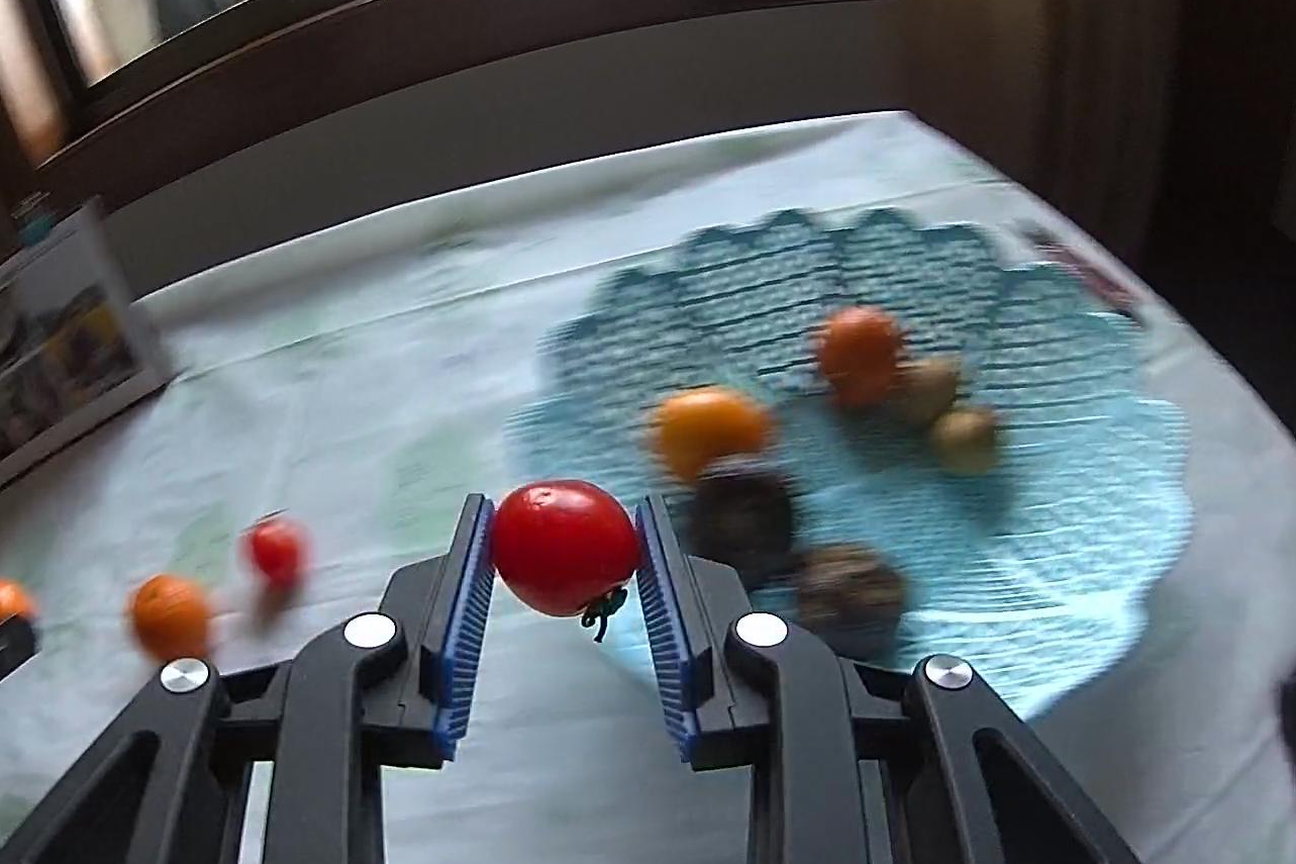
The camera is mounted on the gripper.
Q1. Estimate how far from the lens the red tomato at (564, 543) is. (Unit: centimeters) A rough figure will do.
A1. 11 cm

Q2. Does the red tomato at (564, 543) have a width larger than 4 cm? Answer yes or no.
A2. no

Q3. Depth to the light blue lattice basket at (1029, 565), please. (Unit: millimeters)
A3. 149 mm

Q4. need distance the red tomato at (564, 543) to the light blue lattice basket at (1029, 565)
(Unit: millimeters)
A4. 160 mm

